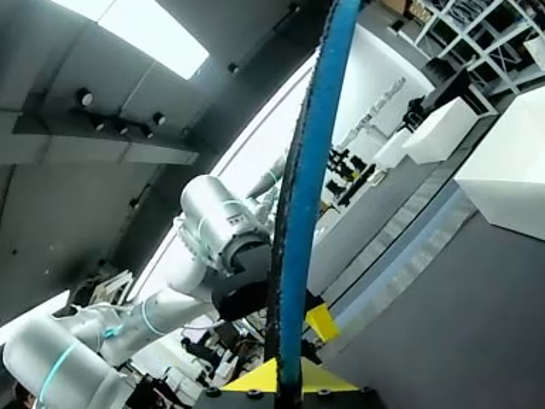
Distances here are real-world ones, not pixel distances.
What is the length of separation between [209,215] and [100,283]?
4728 millimetres

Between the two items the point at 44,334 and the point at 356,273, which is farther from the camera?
the point at 356,273

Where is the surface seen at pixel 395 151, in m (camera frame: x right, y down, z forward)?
(0.934, -0.435, 2.147)

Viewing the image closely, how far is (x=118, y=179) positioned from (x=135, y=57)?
207.7cm

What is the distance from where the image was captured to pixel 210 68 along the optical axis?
399.4 cm

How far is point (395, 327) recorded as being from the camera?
1.963ft

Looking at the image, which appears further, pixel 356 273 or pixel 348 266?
pixel 348 266

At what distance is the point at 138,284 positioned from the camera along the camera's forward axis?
5.112m

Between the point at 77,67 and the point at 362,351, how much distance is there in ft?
9.516

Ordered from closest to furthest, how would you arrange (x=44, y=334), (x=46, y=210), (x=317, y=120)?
1. (x=317, y=120)
2. (x=44, y=334)
3. (x=46, y=210)

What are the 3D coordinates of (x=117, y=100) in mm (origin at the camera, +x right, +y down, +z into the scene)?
(-1700, -1201, 2832)

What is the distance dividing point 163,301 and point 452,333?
0.604 meters

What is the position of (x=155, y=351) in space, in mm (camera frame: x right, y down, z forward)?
(-2449, 2888, 5197)

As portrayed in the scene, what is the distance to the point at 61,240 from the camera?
3546 millimetres

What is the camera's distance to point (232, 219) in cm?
45.5

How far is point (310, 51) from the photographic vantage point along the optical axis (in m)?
4.421

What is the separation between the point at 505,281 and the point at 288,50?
4888mm

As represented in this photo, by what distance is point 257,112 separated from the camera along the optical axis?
15.228 feet

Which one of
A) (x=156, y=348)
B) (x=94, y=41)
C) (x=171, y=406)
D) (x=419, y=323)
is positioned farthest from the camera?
(x=156, y=348)

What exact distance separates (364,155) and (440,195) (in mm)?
3370

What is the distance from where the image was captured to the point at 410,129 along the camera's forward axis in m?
3.280

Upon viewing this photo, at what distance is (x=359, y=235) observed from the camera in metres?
1.532

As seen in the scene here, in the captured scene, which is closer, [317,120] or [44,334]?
[317,120]
